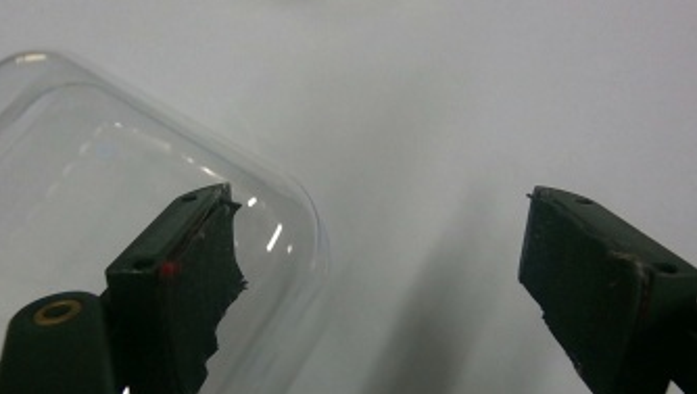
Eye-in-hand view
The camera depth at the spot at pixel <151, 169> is 16 cm.
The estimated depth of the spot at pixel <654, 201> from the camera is 14 cm.
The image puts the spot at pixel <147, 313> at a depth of 7 cm.
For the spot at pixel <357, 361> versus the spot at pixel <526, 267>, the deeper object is the spot at pixel <357, 361>.
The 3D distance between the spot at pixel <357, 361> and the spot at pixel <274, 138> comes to 8 cm.
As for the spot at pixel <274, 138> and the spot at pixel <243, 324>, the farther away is the spot at pixel <274, 138>.
